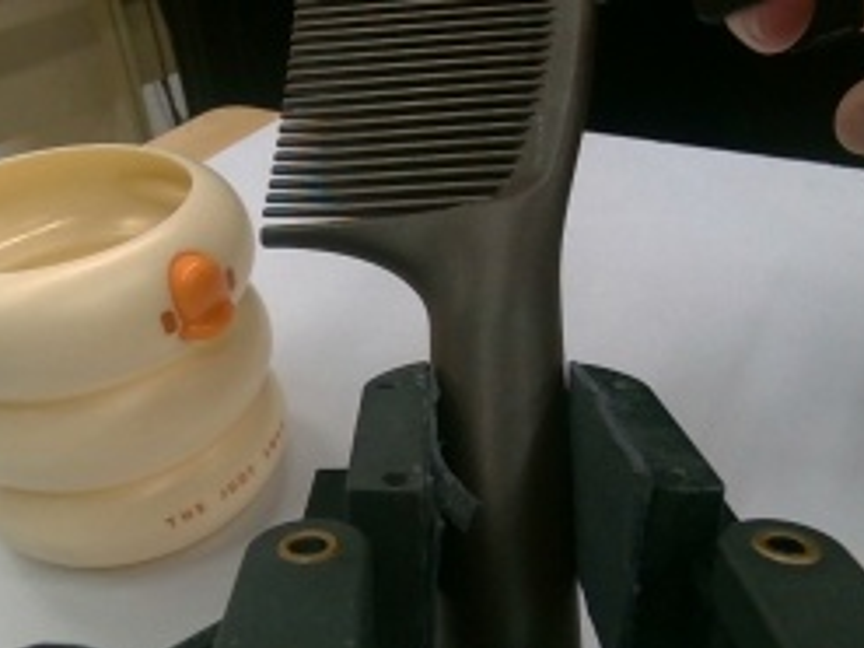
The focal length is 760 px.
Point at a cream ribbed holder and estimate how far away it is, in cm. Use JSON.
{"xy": [61, 306], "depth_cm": 17.6}
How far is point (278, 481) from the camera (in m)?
0.26
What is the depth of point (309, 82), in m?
0.12
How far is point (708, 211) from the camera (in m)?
0.40
